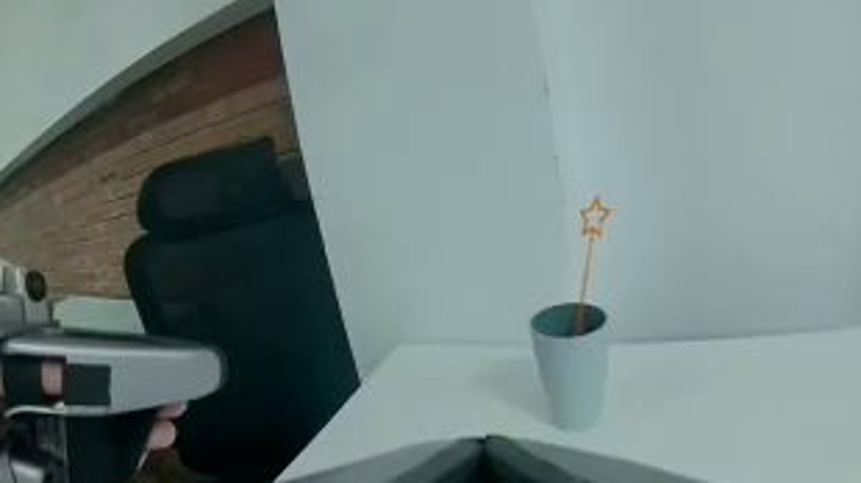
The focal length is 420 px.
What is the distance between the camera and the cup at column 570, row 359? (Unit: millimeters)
Maybe 365 mm.
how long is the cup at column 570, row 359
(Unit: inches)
close to 4.9 in
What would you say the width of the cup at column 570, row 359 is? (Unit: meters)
roughly 0.062 m
